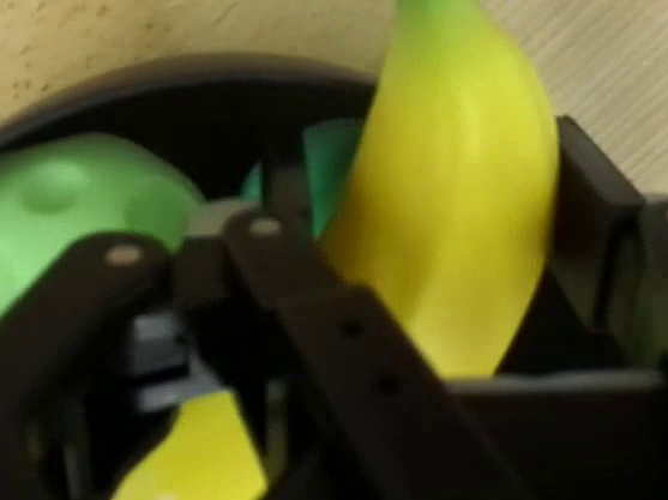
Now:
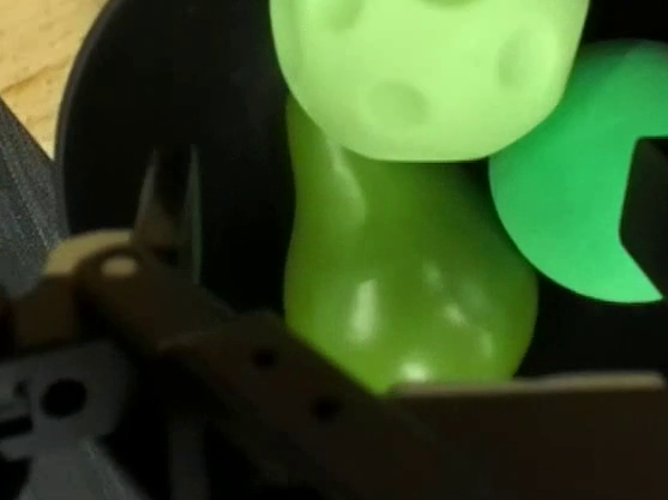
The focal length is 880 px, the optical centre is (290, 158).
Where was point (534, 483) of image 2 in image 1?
on the gripper
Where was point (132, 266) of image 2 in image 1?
on the gripper
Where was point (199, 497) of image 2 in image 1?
on the gripper
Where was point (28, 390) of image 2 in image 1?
on the gripper
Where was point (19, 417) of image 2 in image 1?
on the gripper
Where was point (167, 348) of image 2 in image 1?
on the gripper
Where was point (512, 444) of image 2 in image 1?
on the gripper
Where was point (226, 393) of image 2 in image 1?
on the gripper
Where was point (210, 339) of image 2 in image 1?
on the gripper
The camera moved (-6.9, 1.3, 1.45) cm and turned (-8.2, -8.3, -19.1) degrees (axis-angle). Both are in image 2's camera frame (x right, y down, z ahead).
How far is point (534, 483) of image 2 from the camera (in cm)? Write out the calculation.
Same point in image 1: it moves with the camera, so can't triangulate
Depth ≈ 8.2 cm
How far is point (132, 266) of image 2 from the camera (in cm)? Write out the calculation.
Same point in image 1: it moves with the camera, so can't triangulate
Depth ≈ 11.4 cm
